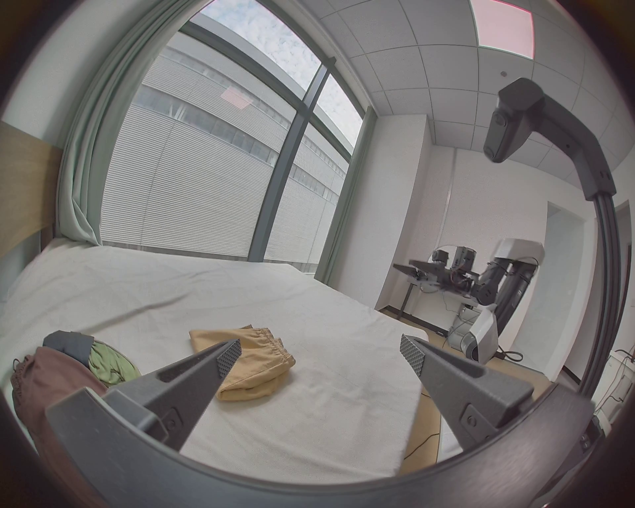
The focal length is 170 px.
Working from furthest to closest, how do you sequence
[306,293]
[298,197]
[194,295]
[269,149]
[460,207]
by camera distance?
[460,207] → [298,197] → [269,149] → [306,293] → [194,295]

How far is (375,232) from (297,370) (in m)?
1.912

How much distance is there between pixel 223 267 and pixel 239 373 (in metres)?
0.920

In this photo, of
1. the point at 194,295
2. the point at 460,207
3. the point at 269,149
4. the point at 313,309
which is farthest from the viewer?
the point at 460,207

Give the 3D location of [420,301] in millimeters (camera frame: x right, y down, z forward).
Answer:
(1570, 712, 2324)

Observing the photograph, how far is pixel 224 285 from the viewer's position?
82.6 centimetres

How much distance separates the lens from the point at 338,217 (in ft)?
7.112

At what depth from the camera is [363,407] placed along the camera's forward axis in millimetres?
362

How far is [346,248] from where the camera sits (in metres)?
2.255

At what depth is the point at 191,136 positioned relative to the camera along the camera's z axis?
86.6 cm

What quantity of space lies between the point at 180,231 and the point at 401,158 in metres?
2.545

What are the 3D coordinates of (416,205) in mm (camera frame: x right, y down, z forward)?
(1407, -700, 2186)

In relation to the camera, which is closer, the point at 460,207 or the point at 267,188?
the point at 267,188

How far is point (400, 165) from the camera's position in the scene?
1.959m

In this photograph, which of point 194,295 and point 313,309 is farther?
point 313,309

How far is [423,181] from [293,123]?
200.8 cm

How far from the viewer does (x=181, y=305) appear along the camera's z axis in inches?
20.50

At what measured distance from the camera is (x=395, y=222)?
1962 mm

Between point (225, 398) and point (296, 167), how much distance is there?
5.925ft

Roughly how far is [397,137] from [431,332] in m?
2.885

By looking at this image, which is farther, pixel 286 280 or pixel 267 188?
pixel 267 188

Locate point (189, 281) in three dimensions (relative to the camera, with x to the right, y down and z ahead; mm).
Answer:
(-630, 130, 716)

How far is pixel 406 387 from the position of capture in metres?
0.466
